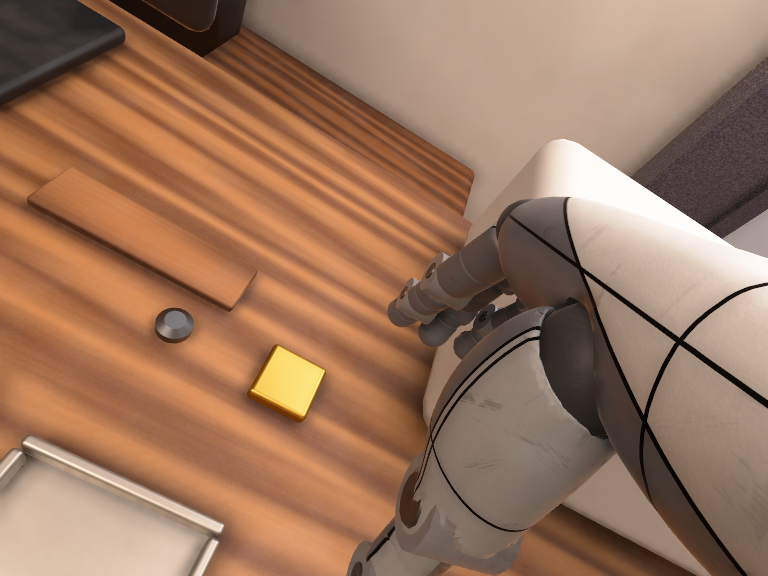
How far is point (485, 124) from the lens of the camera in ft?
3.81

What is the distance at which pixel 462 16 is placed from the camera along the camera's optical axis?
1.01 metres

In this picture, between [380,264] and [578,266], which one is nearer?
[578,266]

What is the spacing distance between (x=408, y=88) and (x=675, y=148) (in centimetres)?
60.6

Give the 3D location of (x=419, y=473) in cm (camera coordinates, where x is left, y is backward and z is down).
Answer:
(-0.8, -10.8, 4.2)

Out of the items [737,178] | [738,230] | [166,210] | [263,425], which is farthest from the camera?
[738,230]

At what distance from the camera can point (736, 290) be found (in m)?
0.06

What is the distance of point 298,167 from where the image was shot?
1.787 feet

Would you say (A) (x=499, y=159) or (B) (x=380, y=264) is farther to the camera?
(A) (x=499, y=159)

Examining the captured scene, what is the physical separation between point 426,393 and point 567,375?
34.6 cm

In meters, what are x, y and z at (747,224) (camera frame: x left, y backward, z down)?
(-0.818, -1.069, -0.143)

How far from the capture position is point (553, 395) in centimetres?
8.1

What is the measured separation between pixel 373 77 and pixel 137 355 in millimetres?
996

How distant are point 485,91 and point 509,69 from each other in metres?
0.07

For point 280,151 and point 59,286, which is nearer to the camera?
point 59,286

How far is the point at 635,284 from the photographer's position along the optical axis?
0.244 feet

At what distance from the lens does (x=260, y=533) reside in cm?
32.5

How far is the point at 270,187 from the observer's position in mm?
508

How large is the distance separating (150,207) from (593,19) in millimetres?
942

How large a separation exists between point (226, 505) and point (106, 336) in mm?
152

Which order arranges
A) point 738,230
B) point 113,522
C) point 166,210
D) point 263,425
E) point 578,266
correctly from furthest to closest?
point 738,230 > point 166,210 > point 263,425 > point 113,522 > point 578,266

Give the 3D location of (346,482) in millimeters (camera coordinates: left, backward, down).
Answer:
(29, -370, 151)

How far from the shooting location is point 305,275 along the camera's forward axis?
1.521 feet
